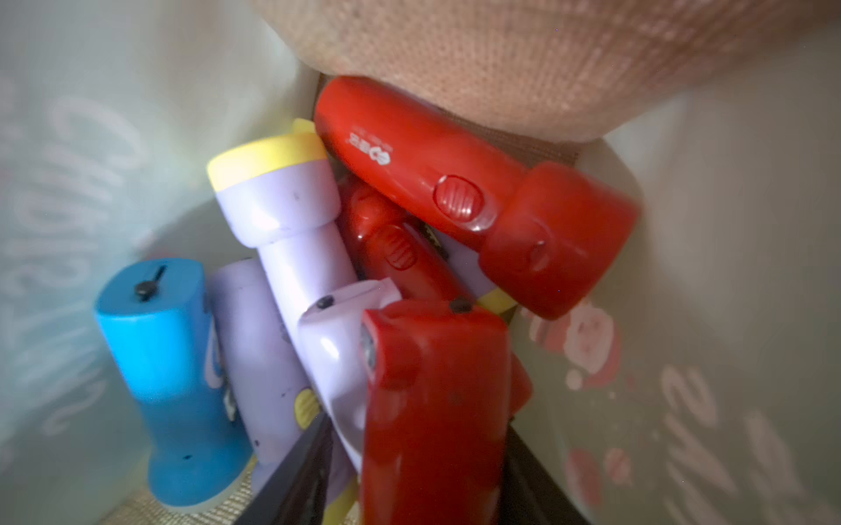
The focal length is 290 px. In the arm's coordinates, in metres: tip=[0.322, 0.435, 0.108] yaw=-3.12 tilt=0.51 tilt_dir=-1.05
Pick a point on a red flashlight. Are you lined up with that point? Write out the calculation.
Red flashlight: pixel (432, 409)
Spot straight below the gripper: (410, 430)
Offset right in the picture ≈ 0.011 m
Offset up in the picture ≈ 0.021 m
Picture right, in the arm's axes = (cos(yaw), sin(yaw)) = (cos(-3.12), sin(-3.12)) = (-1.000, -0.022)
Picture up, in the arm's axes = (-sin(yaw), cos(yaw)) = (0.022, -1.000)
Move = offset right × picture right + offset up × picture up = 0.011 × (-1.000, -0.022) + 0.021 × (0.022, -1.000) = (-0.011, -0.021) m
Goal = tip + move = (0.322, 0.435) + (-0.011, -0.021) = (0.311, 0.414) m
Length of the move = √((-0.011)² + (-0.021)²) = 0.024 m
Lined up (within 0.02 m)? 0.024 ≥ 0.02, so no
